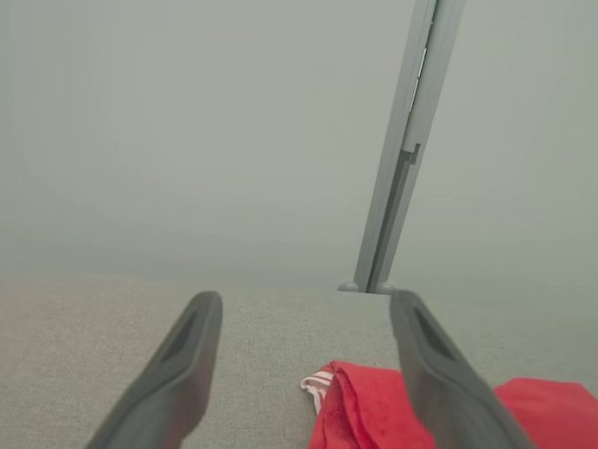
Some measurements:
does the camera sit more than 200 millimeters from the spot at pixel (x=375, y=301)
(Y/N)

Y.

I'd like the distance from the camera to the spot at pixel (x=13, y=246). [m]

Roughly 0.666 meters.

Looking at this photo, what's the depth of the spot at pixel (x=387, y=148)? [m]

Roughly 0.675 meters.

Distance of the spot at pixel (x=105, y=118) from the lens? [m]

Roughly 0.613 meters.

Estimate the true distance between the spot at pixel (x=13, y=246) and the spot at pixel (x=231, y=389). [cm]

Roughly 54.8 centimeters.

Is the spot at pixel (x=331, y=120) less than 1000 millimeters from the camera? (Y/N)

Y.

